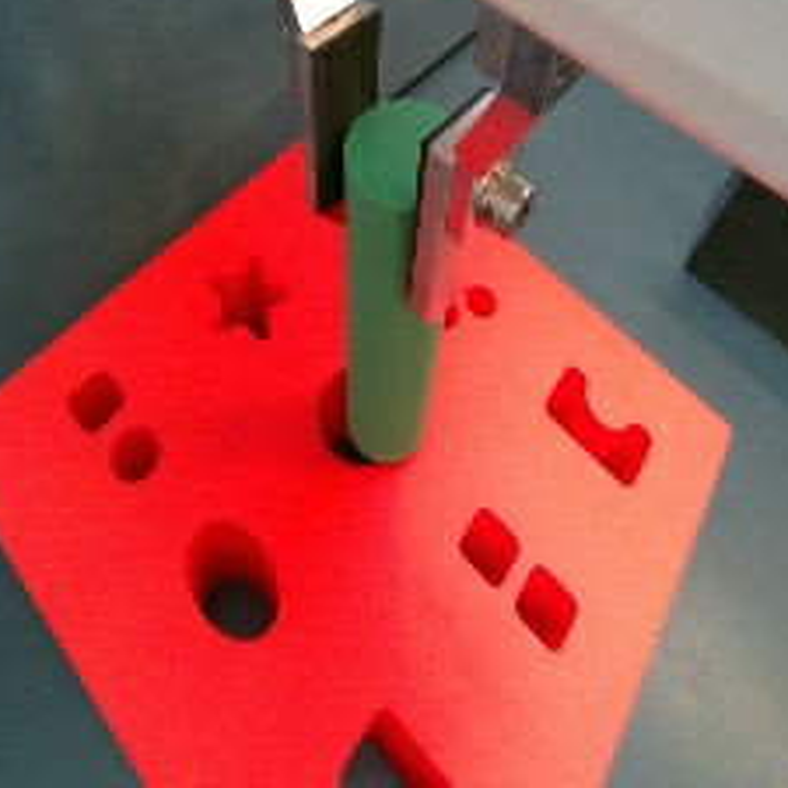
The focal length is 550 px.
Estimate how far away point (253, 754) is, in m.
0.168
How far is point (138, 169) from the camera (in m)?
0.287
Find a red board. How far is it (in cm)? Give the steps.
Pixel: (369, 646)
Edge pixels: (120, 740), (610, 327)
Span in the image = √((610 - 120)² + (740 - 327)²) = 641 px
Actual span ≈ 23.4 cm
Depth = focal length × actual span / span in the image = 550 × 23.4 / 641 = 20.1 cm
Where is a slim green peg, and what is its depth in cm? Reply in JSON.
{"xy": [390, 278], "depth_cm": 14.7}
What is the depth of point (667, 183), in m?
0.392
